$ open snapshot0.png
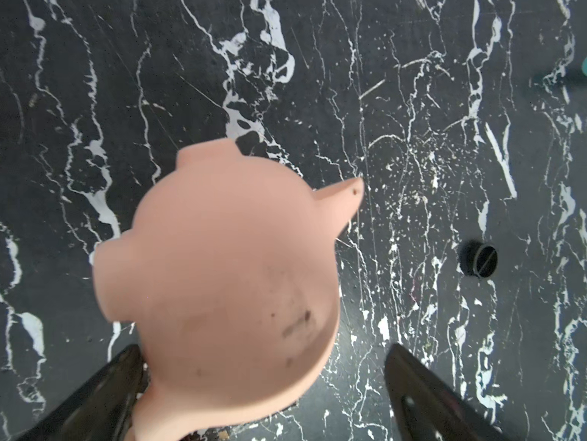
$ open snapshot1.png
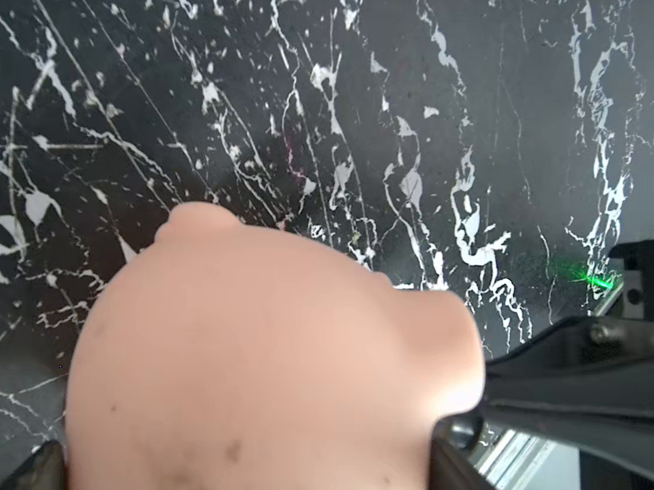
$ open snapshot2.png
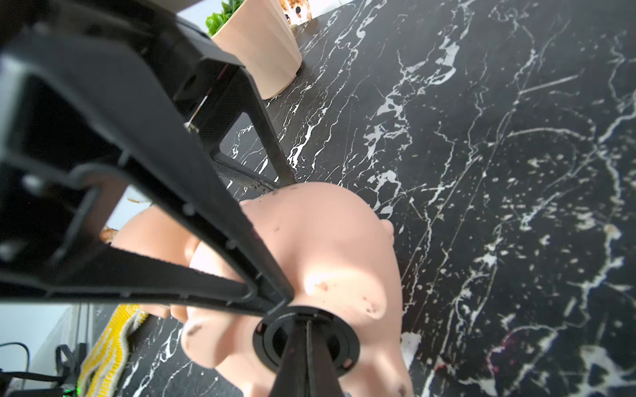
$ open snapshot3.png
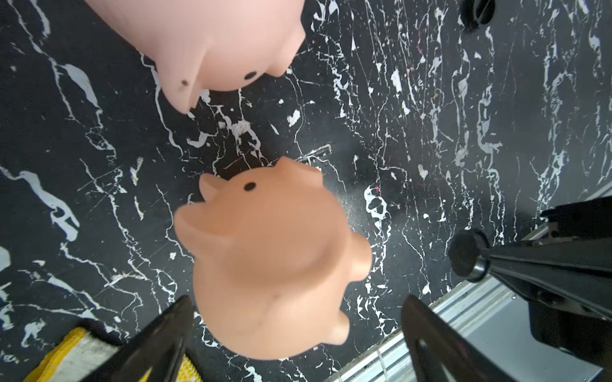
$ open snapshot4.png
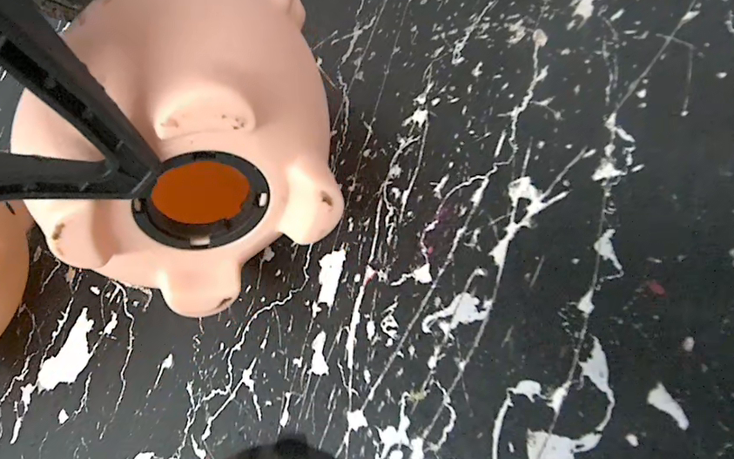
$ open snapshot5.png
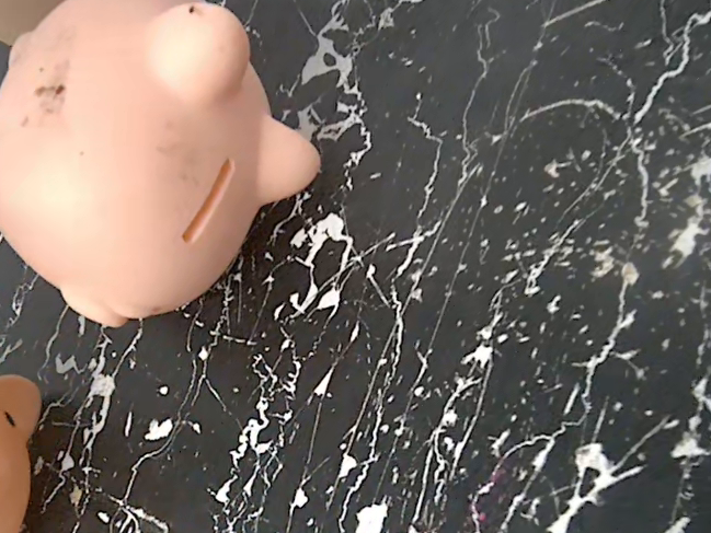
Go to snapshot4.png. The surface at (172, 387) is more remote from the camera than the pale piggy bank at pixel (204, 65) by 3.2 inches.
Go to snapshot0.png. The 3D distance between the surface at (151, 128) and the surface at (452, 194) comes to 10.0 inches.
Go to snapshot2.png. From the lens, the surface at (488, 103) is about 6.7 inches away.
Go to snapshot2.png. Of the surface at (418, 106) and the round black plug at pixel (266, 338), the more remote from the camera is the surface at (418, 106).
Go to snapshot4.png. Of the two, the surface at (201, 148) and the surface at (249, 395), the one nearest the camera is the surface at (201, 148).
